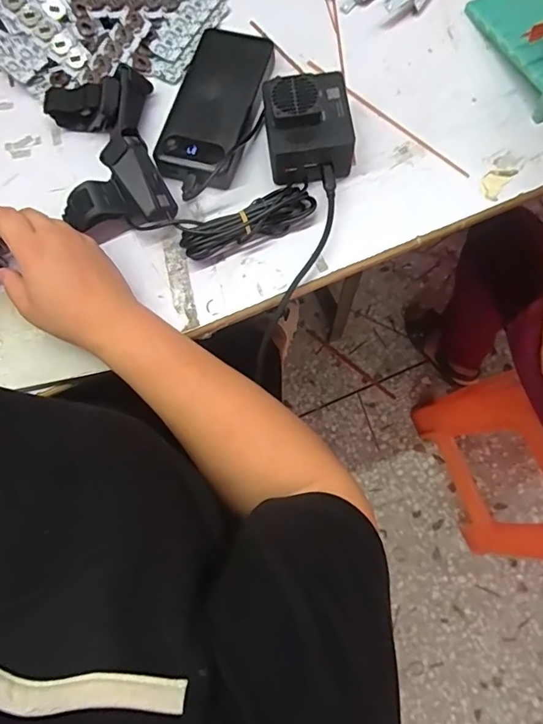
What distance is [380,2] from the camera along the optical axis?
1.586 ft

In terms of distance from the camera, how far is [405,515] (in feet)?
3.620

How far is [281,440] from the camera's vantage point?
324 millimetres

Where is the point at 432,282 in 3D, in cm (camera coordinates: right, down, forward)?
(42.8, -21.1, 125.0)

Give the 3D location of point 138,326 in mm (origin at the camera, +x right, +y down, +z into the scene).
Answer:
(-98, -26, 348)

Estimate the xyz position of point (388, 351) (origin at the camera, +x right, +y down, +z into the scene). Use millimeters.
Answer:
(302, -26, 1209)

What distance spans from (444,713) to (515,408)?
728 millimetres

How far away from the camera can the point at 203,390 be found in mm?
337

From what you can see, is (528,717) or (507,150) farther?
(528,717)

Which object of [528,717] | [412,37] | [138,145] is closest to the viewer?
[138,145]

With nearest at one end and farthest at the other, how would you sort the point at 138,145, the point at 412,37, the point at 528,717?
the point at 138,145, the point at 412,37, the point at 528,717

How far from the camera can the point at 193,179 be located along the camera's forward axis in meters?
0.429

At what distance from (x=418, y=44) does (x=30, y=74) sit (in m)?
0.390

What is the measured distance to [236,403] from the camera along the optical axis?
335 mm

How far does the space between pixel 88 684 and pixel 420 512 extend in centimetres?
107.6

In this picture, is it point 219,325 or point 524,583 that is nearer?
point 219,325

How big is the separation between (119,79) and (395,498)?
3.283 feet

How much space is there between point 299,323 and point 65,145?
2.686 ft

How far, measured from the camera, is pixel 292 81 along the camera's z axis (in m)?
0.398

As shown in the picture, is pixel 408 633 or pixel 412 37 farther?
pixel 408 633

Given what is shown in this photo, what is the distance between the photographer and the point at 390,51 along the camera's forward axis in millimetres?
473

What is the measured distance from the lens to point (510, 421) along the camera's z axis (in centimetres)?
77.2

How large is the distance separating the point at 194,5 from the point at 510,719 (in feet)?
4.579
